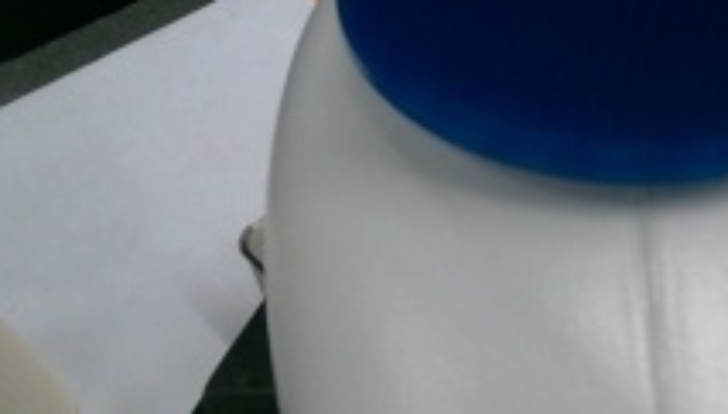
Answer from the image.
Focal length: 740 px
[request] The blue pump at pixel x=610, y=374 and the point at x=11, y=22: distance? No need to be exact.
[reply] ~1590 millimeters
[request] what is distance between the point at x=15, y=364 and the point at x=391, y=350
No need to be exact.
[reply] ~308 millimeters
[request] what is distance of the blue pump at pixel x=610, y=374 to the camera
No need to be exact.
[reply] ~58 millimeters
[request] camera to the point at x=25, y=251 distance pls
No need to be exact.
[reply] ~448 millimeters
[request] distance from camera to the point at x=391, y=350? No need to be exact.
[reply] ~65 millimeters
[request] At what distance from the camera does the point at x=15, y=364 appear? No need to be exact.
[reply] ~330 millimeters
